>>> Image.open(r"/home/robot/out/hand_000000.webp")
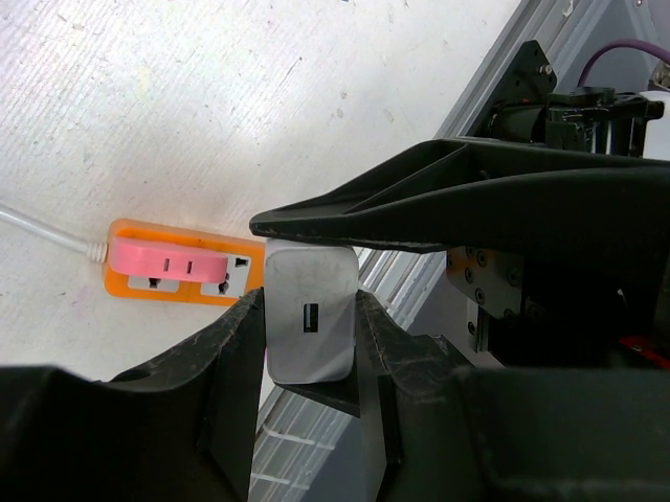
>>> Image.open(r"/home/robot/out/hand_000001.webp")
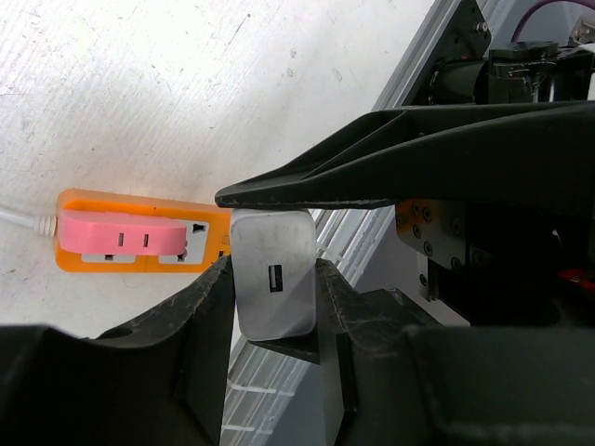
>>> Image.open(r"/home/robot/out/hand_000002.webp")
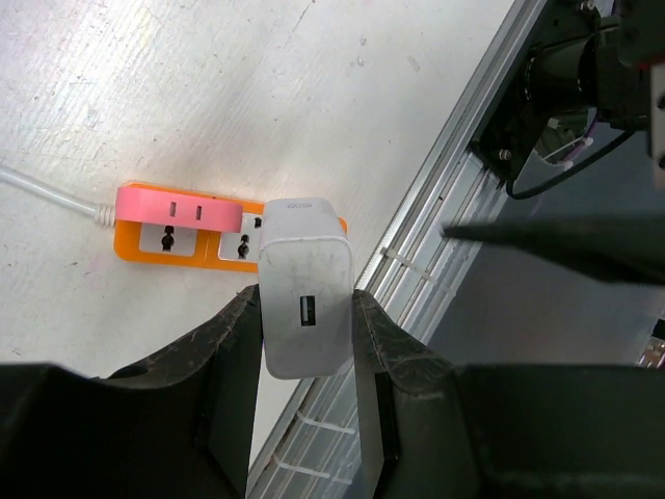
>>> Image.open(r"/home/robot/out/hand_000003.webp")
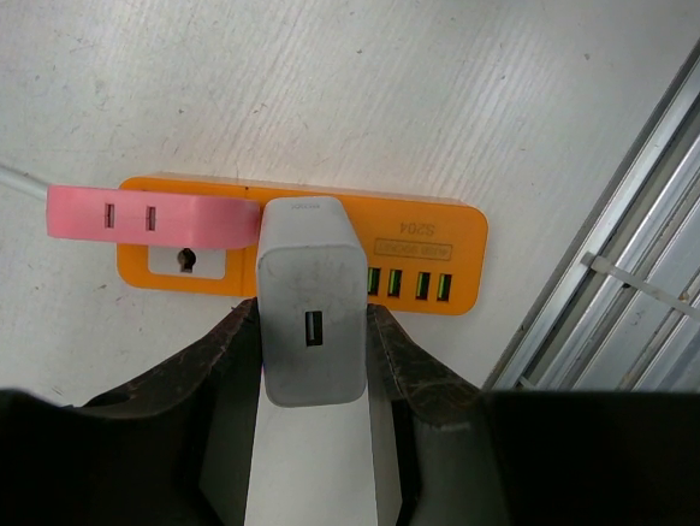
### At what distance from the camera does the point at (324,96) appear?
21.8 centimeters

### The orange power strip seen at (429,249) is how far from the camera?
20.5 centimeters

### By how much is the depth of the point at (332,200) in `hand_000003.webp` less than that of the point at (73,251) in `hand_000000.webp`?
10.6 centimeters

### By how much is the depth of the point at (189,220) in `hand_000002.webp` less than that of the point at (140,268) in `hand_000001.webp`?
5.1 centimeters

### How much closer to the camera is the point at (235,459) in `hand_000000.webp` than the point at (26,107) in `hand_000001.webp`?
12.4 centimeters

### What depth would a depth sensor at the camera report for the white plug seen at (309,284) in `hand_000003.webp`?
13.5 centimeters

